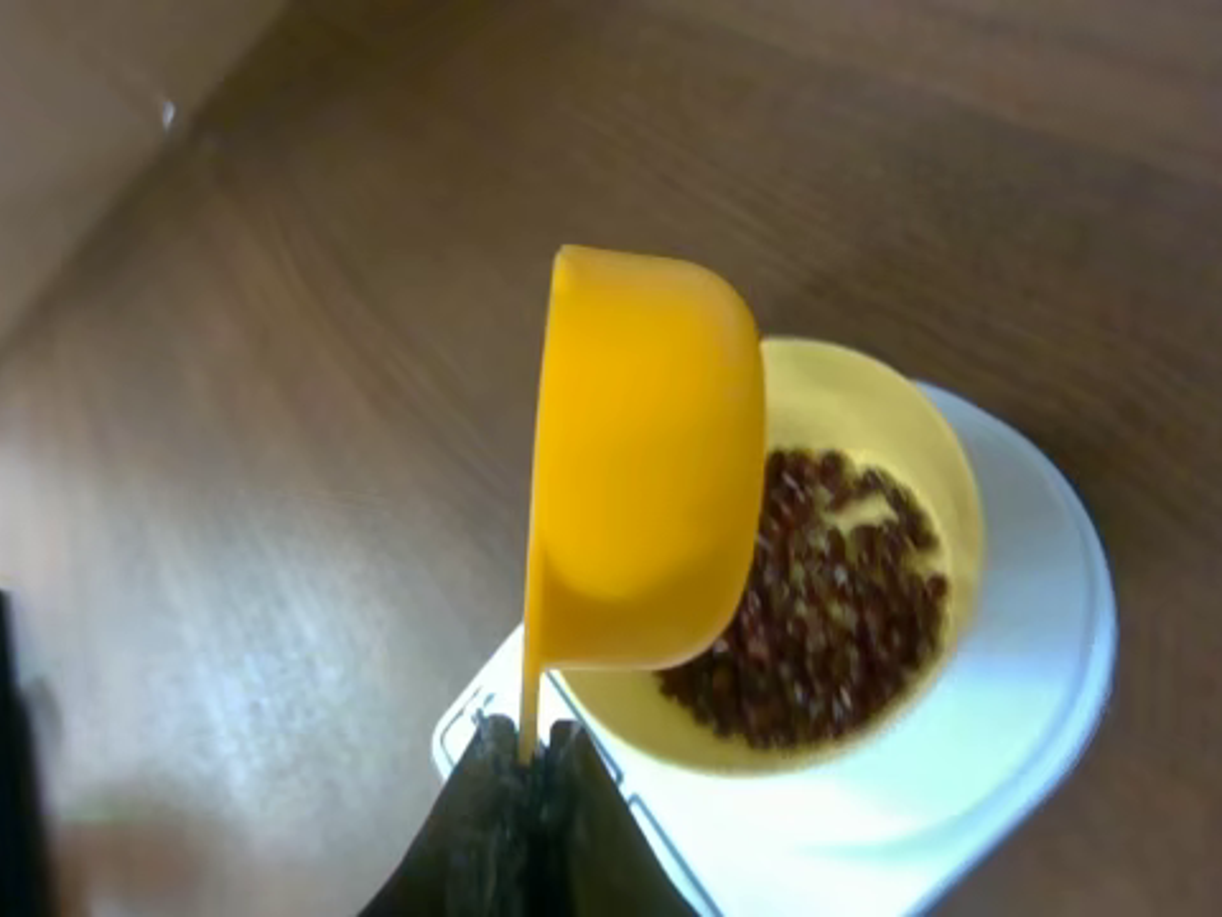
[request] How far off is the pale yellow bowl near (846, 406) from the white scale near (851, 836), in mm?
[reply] 117 millimeters
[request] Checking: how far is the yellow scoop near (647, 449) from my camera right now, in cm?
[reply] 10.6 centimeters
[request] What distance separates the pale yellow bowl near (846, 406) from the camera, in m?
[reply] 0.236 meters
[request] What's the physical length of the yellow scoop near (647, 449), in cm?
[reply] 5.9 centimeters
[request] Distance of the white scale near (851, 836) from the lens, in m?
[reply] 0.218 meters
